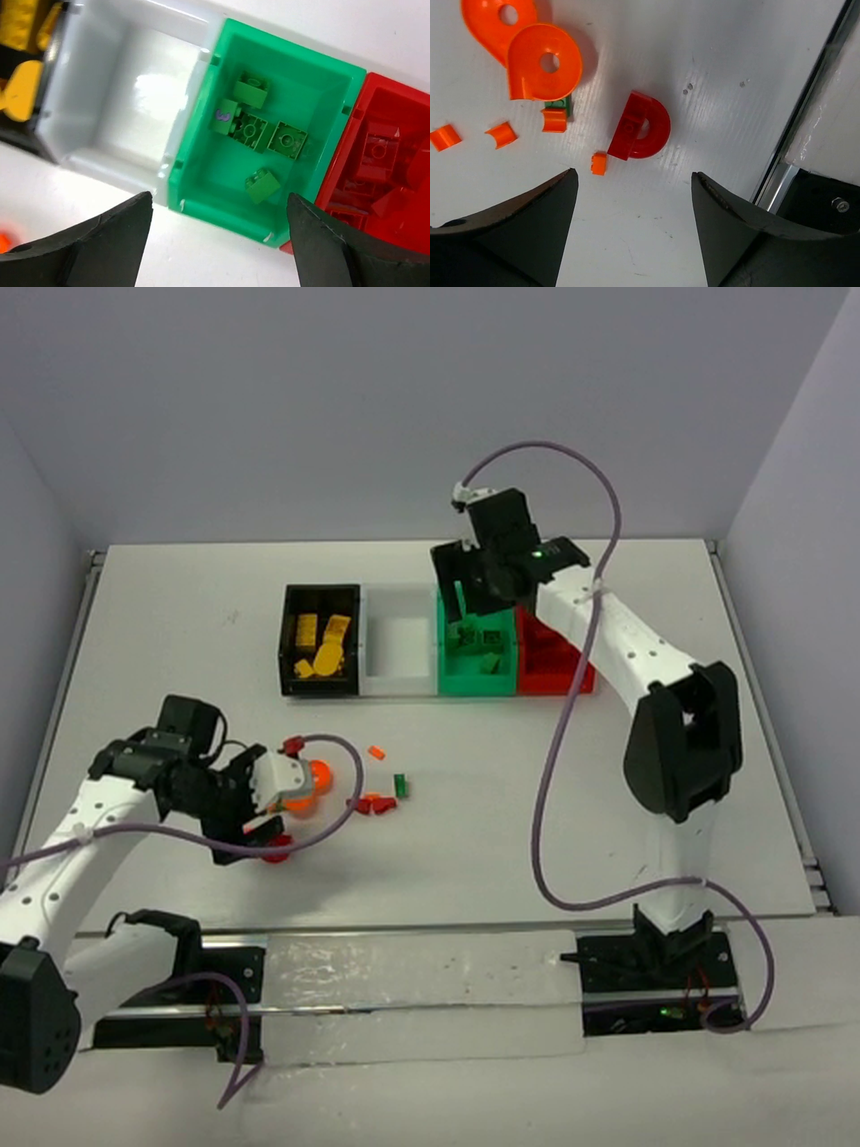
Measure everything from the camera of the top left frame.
### From the jaws, how far left or right is the white bin @ x=59, y=131?
14.7 centimetres left

### Side offset from my fingertips to the red bin @ x=421, y=240?
18.0 centimetres right

### How much reach is still needed along the approach axis to get level with the red bin @ x=421, y=240?
approximately 2.7 centimetres

### Is the white bin @ x=59, y=131 beyond where the jaws end up after a 14 centimetres advance along their pointing direction? Reply YES or NO.
NO

